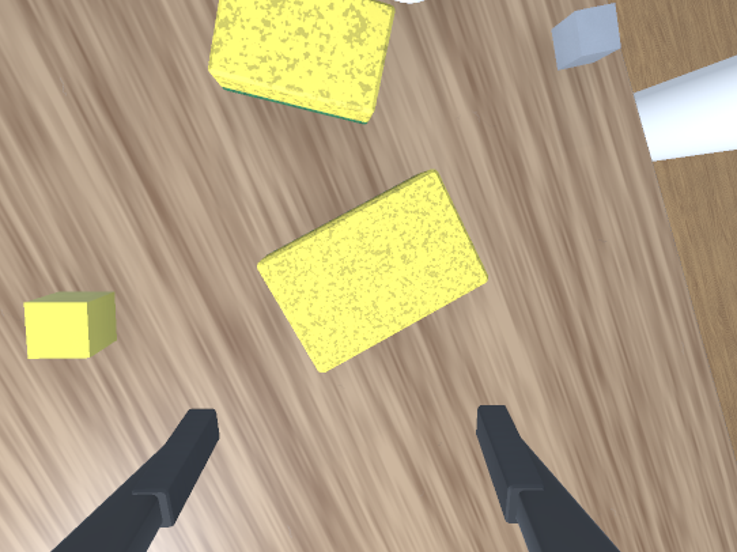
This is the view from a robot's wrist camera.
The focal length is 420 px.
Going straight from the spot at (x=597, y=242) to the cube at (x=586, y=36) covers 0.127 m.
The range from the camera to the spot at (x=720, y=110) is 0.378 m.
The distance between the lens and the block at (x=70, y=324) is 0.220 m.
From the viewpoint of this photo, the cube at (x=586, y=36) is 0.230 m away.
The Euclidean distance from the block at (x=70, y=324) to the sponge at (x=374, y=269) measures 0.161 m.
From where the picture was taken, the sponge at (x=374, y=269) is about 0.229 m away.
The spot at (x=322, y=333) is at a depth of 0.232 m.
